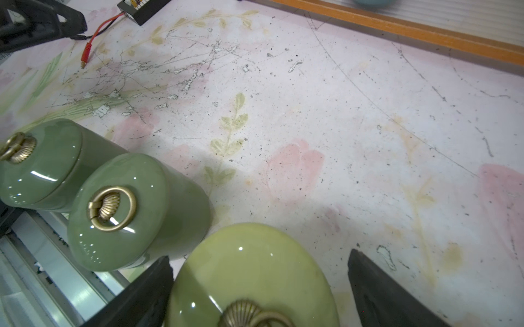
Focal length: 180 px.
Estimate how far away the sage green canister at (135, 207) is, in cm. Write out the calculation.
Real span ≈ 7.3 cm
Opposite edges: (125, 154), (146, 262)
Span in the image = √((146 − 125)² + (262 − 154)²) = 110 px
Depth = focal length × real span ÷ span in the image = 180 × 7.3 ÷ 110 = 11.9 cm
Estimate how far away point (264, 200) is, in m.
0.18
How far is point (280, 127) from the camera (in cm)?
21.1
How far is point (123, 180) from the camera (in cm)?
12.0
